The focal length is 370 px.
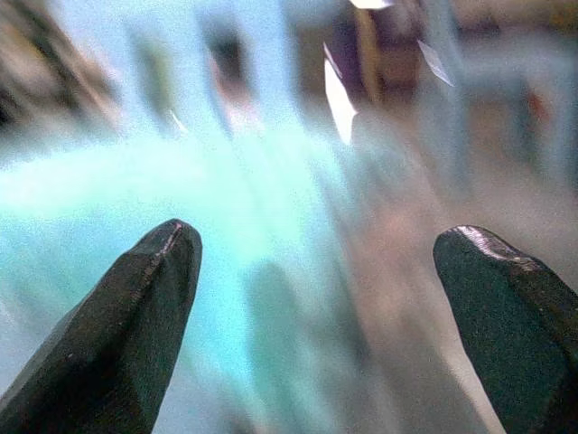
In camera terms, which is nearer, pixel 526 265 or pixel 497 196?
pixel 526 265

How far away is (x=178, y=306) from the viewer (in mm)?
86

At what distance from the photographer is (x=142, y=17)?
1.307ft

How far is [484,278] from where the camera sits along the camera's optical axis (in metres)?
0.08

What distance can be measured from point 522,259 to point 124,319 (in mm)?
79

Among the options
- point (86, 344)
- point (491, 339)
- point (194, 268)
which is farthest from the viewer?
point (194, 268)

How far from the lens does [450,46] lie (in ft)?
2.85

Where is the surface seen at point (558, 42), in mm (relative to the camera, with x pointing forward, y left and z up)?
(853, -631, 404)

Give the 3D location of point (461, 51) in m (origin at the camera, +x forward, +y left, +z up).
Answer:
(0.861, -0.410, 0.387)

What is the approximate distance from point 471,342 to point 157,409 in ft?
0.24

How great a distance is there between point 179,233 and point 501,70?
0.99 metres

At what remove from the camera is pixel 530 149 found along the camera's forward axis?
1031 millimetres

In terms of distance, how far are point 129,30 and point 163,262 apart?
0.42 metres

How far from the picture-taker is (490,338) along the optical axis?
0.08 metres

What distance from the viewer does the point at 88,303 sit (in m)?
0.07

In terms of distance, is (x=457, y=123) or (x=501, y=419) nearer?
(x=501, y=419)

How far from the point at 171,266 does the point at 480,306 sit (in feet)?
0.23

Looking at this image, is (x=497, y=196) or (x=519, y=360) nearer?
(x=519, y=360)

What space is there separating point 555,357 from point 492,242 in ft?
0.10

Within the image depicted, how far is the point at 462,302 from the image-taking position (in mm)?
91

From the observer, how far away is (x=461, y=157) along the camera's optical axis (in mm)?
909

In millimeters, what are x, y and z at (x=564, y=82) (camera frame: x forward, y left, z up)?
(856, -647, 312)

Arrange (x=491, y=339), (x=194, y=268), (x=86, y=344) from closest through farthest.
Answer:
1. (x=86, y=344)
2. (x=491, y=339)
3. (x=194, y=268)
